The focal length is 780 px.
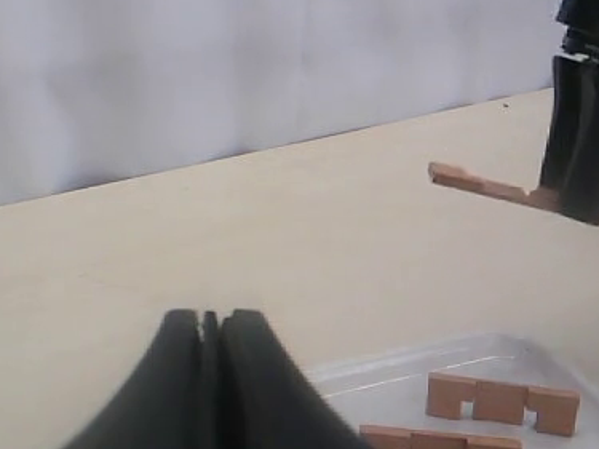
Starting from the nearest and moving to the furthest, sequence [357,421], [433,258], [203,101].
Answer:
[357,421]
[433,258]
[203,101]

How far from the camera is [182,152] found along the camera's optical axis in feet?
2.294

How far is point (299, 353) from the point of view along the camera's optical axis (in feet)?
1.487

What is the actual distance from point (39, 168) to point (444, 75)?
0.414 meters

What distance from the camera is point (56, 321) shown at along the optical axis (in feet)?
1.579

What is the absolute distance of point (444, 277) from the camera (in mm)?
530

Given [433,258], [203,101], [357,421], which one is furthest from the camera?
[203,101]

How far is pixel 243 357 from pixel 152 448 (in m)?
0.025

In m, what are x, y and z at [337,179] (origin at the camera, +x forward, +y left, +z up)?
(0.677, -0.033, 0.038)

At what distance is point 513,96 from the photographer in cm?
87.2

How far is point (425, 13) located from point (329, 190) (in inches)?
8.96

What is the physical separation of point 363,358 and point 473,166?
0.308m

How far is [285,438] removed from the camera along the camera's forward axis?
0.082 metres

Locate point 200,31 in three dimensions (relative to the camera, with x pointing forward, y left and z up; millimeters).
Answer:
(661, 84, 165)

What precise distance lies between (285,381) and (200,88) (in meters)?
0.610

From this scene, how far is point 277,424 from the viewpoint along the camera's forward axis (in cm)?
8.5

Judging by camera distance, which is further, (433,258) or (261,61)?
(261,61)

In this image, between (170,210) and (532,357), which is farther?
(170,210)

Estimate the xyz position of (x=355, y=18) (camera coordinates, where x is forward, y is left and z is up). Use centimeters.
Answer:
(73.0, -5.1, 19.1)

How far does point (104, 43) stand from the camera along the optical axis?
2.051 feet

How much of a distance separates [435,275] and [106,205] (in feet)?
0.890

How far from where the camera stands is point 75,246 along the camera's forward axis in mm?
568

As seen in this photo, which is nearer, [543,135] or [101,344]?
[101,344]
